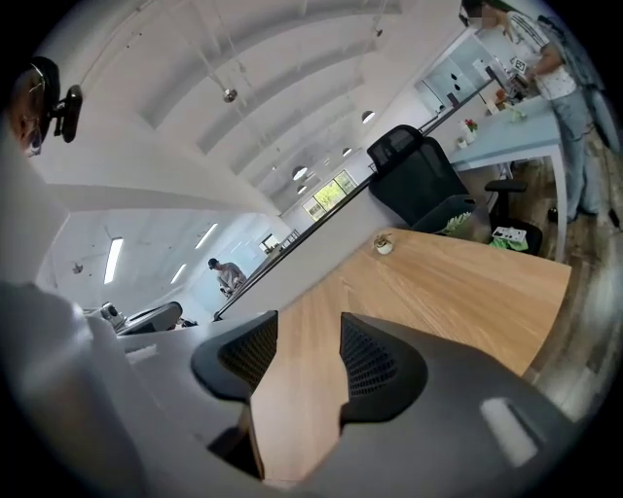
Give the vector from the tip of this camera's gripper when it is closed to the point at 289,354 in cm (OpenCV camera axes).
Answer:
(-7.4, 36.5, 38.0)

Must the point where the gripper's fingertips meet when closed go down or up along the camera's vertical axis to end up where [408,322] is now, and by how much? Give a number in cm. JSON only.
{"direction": "down", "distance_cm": 12.6}

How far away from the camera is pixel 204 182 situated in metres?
1.983

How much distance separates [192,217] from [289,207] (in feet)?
12.677

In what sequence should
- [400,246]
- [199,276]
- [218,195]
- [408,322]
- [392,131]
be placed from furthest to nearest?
[199,276] > [218,195] > [392,131] > [400,246] > [408,322]

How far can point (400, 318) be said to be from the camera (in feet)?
1.007

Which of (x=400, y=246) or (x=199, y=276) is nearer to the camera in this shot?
(x=400, y=246)

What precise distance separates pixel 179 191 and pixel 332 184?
19.764 feet

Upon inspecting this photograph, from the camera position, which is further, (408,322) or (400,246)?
(400,246)

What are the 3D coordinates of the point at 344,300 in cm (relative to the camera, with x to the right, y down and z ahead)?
(13.0, 21.3, 54.7)

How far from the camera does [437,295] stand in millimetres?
273

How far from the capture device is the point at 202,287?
5.387m

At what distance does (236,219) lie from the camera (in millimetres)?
5267

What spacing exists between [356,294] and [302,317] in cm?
30.0

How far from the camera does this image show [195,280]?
537.3 cm

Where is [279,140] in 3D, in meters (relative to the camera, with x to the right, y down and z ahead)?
(-0.998, -3.399, 4.137)

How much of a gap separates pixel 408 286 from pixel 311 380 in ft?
1.242

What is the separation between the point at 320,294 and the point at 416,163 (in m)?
0.885

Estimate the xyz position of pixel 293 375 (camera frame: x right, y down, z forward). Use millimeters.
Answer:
(-55, 417, 378)

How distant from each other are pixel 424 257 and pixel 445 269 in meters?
0.095

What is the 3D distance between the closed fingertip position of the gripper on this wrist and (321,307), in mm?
554

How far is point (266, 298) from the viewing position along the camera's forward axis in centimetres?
88.5

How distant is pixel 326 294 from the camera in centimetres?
67.7

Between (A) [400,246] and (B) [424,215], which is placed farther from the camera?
(B) [424,215]

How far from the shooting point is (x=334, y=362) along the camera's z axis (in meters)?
0.335

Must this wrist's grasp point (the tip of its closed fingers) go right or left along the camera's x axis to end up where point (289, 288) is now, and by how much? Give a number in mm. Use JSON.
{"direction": "left", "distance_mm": 122}

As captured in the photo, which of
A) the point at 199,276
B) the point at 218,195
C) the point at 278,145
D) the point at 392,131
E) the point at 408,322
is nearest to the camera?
the point at 408,322
